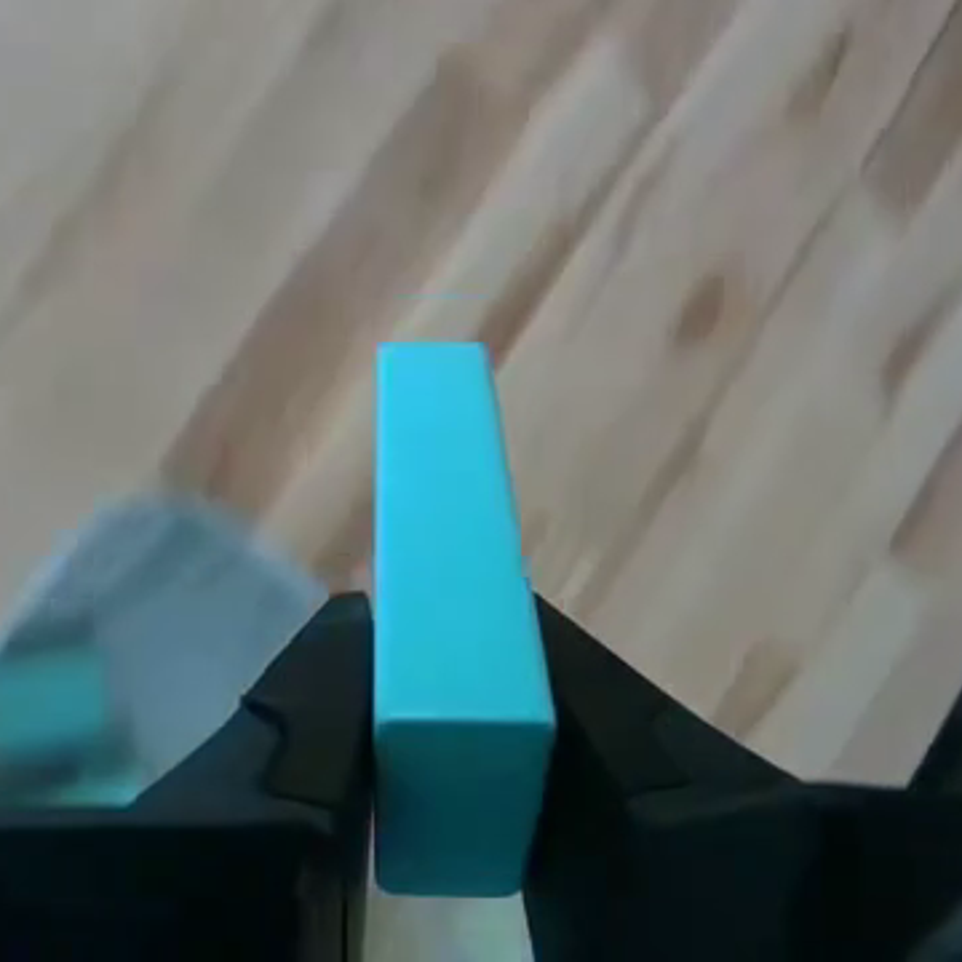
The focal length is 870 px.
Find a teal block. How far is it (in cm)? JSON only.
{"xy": [466, 722], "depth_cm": 7.2}
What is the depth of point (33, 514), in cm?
29.6
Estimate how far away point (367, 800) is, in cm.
7.4
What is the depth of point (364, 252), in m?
0.322
